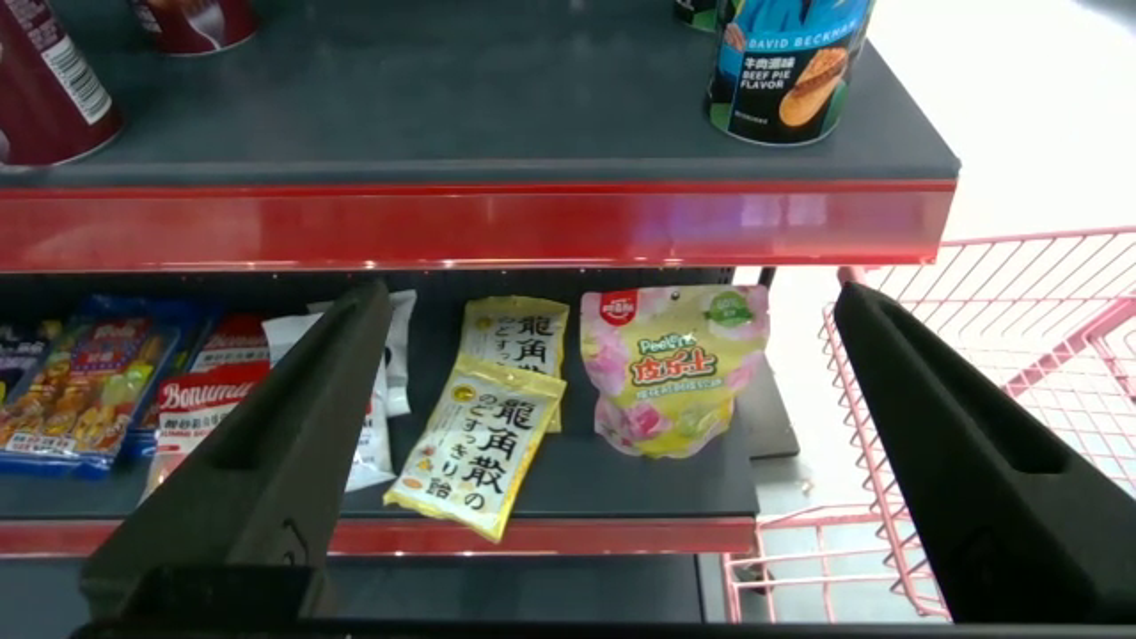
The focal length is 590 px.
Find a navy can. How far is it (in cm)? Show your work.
Pixel: (790, 41)
Endpoints: (716, 56), (850, 77)
Apparent size = sqrt((850 - 716)^2 + (77 - 56)^2) = 136 px
Actual size: about 6.1 cm
Distance = focal length * actual size / apparent size = 590 * 6.1 / 136 = 26.5 cm
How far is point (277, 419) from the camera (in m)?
0.085
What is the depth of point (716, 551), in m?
0.662
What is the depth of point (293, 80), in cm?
33.3
